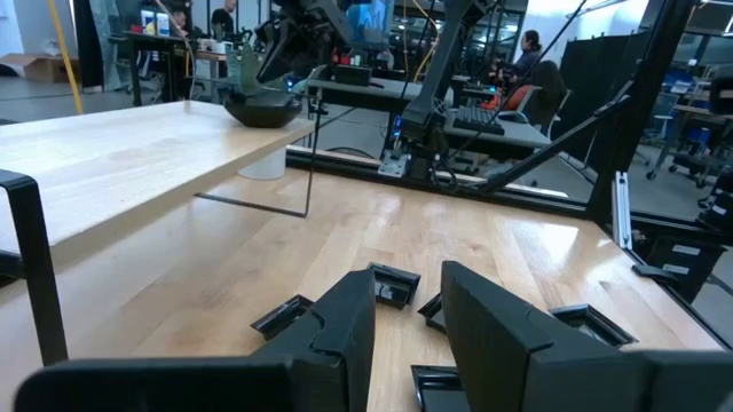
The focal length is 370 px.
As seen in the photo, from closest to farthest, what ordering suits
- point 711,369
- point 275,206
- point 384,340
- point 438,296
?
point 711,369, point 384,340, point 438,296, point 275,206

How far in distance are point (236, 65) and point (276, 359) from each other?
0.47 meters

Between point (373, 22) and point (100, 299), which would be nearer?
point (100, 299)

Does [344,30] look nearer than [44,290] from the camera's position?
No

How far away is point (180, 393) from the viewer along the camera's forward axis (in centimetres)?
3.6

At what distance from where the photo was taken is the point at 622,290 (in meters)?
0.49

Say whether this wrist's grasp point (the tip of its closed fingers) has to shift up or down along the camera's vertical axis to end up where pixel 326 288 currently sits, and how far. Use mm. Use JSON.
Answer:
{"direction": "down", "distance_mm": 68}

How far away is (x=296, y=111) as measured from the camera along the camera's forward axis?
44.6cm

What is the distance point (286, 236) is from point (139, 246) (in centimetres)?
17.9

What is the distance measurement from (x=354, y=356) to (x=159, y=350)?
30.3 centimetres

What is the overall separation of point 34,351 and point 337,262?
0.29 m

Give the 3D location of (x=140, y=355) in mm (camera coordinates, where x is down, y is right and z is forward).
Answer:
(117, -185, 297)

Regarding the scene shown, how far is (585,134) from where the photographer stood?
0.68 meters

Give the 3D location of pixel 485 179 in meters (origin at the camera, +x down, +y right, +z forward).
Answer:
(-0.067, 0.245, 0.788)

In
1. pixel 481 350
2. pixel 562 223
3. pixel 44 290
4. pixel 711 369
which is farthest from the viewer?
pixel 562 223

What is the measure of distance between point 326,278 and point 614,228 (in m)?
0.55

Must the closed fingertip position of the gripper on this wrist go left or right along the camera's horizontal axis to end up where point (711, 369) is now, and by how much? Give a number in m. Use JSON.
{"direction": "right", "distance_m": 0.022}

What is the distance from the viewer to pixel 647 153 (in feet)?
12.34

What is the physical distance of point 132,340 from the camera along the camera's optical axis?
0.31 meters

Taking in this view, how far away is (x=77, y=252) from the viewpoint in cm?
18.3

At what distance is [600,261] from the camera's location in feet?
1.85

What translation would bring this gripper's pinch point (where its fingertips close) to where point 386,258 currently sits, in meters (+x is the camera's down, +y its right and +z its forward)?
(0.044, 0.012, 0.384)

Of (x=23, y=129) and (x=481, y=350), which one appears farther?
(x=23, y=129)

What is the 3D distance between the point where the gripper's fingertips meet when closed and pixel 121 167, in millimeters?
251

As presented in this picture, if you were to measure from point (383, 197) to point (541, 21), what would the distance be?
10.954ft

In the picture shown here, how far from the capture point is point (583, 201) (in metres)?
0.77

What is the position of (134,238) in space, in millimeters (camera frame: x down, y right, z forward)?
(36, -296, 463)
